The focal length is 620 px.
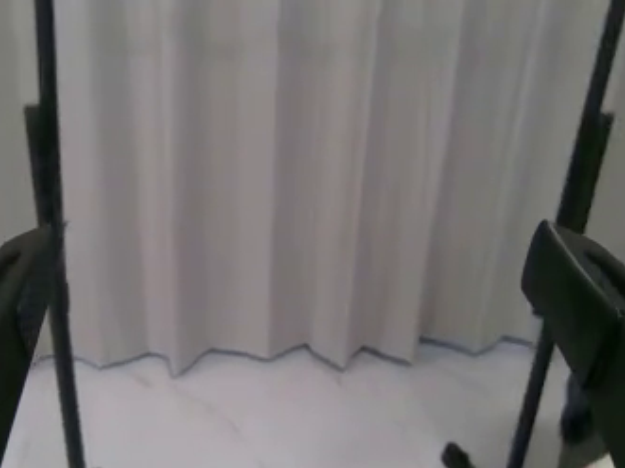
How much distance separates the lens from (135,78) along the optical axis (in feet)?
4.17

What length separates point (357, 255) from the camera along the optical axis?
1478 millimetres

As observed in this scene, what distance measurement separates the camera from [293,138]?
4.553 feet

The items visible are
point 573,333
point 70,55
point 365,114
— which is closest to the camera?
point 573,333

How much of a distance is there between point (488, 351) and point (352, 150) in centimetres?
69.7

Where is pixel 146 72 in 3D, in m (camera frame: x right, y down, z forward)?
(-0.351, -0.340, 1.267)

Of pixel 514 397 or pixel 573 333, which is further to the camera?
pixel 514 397

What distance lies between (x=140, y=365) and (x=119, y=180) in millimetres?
469

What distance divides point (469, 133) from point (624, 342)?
134.9cm

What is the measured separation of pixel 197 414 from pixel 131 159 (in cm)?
58.6

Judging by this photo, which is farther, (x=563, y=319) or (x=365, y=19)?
(x=365, y=19)

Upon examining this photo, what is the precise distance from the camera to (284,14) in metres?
1.29

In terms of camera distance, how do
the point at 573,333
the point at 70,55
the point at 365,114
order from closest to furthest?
the point at 573,333 < the point at 70,55 < the point at 365,114

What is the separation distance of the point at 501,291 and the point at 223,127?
838mm

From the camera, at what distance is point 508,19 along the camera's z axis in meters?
1.40

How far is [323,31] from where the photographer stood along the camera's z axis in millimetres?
1333

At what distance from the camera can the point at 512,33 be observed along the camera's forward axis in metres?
1.41

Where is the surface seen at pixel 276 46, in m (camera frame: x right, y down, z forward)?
(-0.079, -0.396, 1.306)

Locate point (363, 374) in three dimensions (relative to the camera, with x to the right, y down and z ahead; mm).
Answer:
(125, 355, 1540)

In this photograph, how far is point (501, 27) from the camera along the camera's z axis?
1.40 meters

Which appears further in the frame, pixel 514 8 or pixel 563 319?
pixel 514 8

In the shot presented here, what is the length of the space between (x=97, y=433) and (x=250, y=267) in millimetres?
514

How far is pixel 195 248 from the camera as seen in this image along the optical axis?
1419mm
